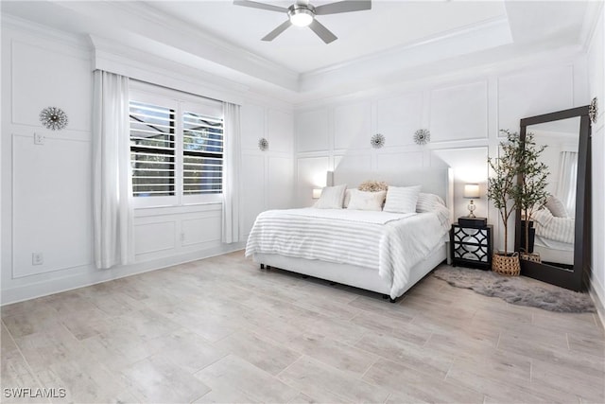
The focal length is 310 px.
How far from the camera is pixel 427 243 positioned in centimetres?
345

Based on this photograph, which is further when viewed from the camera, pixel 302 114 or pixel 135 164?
pixel 302 114

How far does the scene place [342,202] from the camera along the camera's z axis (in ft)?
16.6

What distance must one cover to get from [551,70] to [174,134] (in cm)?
506

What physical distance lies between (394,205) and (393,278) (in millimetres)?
1706

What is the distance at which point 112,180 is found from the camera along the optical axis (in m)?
3.65

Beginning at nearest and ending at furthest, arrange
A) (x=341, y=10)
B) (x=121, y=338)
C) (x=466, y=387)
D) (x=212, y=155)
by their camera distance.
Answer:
(x=466, y=387)
(x=121, y=338)
(x=341, y=10)
(x=212, y=155)

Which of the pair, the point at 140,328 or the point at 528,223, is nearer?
the point at 140,328

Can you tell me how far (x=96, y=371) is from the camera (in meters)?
1.88

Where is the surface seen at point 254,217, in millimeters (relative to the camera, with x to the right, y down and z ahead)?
(-882, 279, 5680)

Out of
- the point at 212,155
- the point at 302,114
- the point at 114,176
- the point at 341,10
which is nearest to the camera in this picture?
the point at 341,10

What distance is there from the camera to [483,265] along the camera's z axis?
4000mm

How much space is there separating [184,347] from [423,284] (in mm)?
2540

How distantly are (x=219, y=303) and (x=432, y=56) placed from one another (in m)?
4.06

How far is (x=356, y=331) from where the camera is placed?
238cm

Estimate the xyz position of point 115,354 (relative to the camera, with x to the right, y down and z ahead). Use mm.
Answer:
(-1251, 1020, 2061)

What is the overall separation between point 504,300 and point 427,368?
160cm

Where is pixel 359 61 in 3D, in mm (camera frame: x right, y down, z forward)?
(886, -2168, 4766)

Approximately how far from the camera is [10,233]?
119 inches

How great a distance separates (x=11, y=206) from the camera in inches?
119

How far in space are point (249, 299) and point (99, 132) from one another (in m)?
2.57

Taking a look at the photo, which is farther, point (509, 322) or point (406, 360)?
point (509, 322)

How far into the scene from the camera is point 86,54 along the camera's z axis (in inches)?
139
